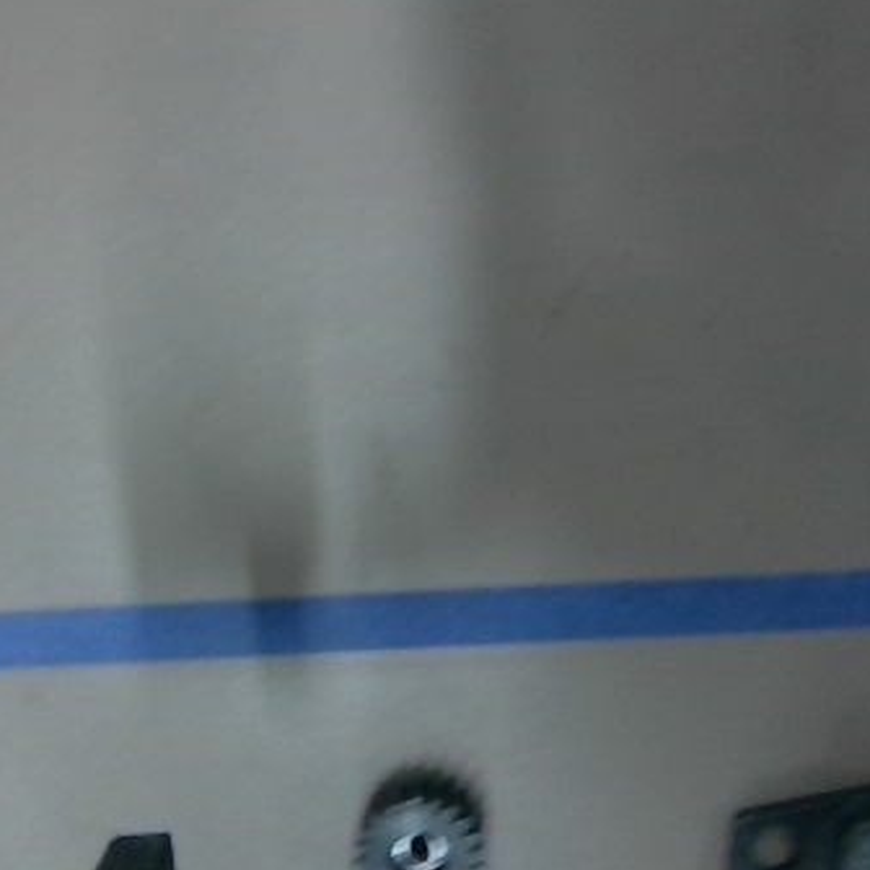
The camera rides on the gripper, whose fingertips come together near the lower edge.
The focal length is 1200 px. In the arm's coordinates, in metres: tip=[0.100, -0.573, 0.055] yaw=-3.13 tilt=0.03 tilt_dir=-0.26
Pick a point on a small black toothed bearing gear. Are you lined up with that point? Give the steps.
Small black toothed bearing gear: pixel (423, 816)
Spot straight below the gripper: (514, 732)
Offset right in the picture ≈ -0.016 m
Offset up in the picture ≈ -0.015 m
Picture right, in the arm's axes = (cos(yaw), sin(yaw)) = (cos(-3.13), sin(-3.13)) = (-1.000, -0.012)
Picture up, in the arm's axes = (-sin(yaw), cos(yaw)) = (0.012, -1.000)
Move = offset right × picture right + offset up × picture up = -0.016 × (-1.000, -0.012) + (-0.015) × (0.012, -1.000) = (0.016, 0.015) m
Target = tip + move = (0.100, -0.573) + (0.016, 0.015) = (0.116, -0.558) m
Length of the move = √(0.016² + 0.015²) = 0.022 m
Lined up (within 0.02 m)? 0.022 ≥ 0.02, so no
